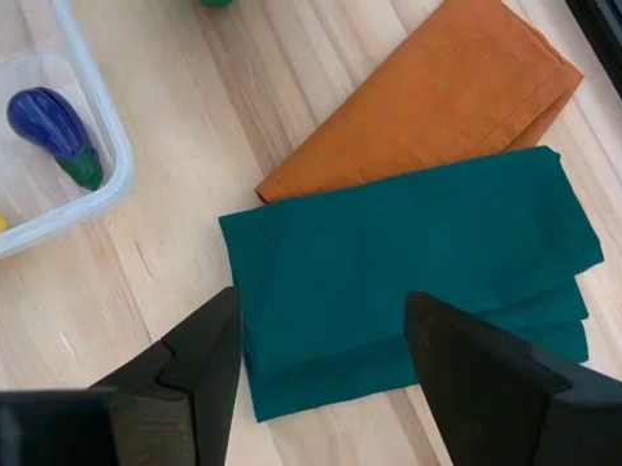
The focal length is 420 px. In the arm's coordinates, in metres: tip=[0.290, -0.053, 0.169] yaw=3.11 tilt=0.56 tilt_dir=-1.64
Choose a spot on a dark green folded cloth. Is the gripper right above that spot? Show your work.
Dark green folded cloth: pixel (414, 272)
Where the gripper would land: (292, 317)
Offset right in the picture ≈ 0.079 m
Offset up in the picture ≈ 0.029 m
Picture right, in the arm's axes = (cos(yaw), sin(yaw)) = (cos(3.11), sin(3.11)) = (-1.000, 0.032)
Picture up, in the arm's axes = (-sin(yaw), cos(yaw)) = (-0.032, -1.000)
Move = offset right × picture right + offset up × picture up = 0.079 × (-1.000, 0.032) + 0.029 × (-0.032, -1.000) = (-0.080, -0.026) m
New position = tip + move = (0.290, -0.053) + (-0.080, -0.026) = (0.210, -0.079) m
Distance to move = √((-0.080)² + (-0.026)²) = 0.084 m
Lined up (within 0.02 m)? 0.084 ≥ 0.02, so no
